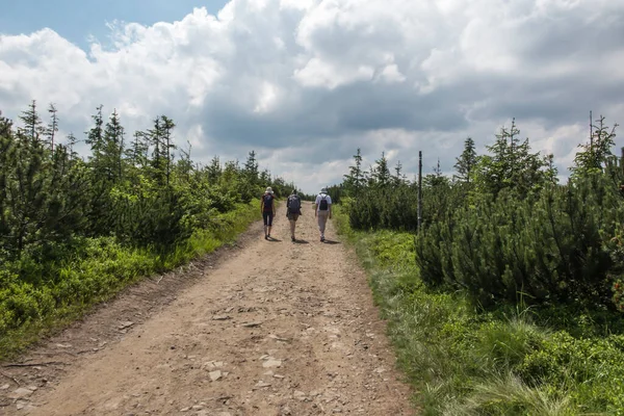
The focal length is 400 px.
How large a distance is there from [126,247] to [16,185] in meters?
2.89

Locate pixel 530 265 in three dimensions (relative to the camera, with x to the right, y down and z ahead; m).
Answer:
(2.84, 0.75, 5.15)

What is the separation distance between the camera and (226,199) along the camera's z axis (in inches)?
843

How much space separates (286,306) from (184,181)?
13879 millimetres

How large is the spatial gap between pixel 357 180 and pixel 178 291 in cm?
2320

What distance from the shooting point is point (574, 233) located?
5.04 meters

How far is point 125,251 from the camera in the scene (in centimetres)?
866

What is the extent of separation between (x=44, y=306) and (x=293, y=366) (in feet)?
12.5

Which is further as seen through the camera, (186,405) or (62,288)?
(62,288)

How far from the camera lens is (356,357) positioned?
501cm

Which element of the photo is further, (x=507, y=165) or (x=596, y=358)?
(x=507, y=165)

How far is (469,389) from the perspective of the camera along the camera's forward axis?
3.80m

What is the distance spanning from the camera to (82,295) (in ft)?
21.0

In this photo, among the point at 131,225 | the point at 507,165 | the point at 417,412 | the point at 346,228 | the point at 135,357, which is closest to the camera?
the point at 417,412

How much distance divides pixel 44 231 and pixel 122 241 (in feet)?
7.12

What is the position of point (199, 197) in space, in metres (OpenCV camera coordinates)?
(-5.00, -0.48, 17.61)

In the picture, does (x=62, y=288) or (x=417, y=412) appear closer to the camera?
(x=417, y=412)

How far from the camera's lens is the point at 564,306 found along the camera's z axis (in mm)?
4969

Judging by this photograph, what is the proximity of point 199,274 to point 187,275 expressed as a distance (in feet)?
1.10

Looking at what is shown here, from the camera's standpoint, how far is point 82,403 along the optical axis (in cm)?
377

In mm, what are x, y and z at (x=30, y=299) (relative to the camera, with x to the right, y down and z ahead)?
(-3906, 1263, 5516)

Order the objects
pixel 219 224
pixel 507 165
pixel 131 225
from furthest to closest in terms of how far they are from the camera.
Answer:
pixel 219 224
pixel 507 165
pixel 131 225

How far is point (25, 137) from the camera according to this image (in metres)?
7.52
